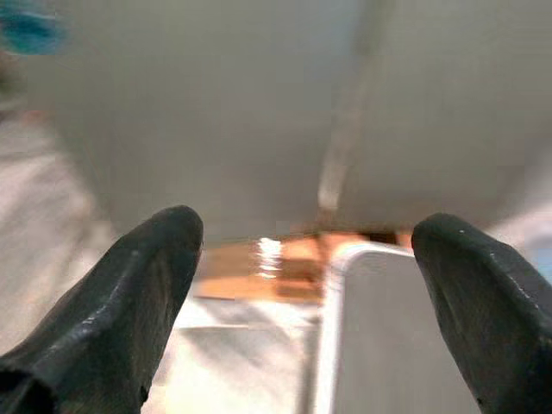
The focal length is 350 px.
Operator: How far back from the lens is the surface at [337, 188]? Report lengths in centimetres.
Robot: It's 75.6 cm away.
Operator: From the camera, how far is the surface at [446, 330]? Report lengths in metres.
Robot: Depth: 0.085 m.
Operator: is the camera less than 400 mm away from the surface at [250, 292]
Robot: no
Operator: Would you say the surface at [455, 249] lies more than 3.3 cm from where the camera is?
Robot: yes
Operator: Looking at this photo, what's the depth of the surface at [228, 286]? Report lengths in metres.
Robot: Depth: 0.948 m.
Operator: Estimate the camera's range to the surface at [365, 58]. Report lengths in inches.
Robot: Approximately 20.7 in.
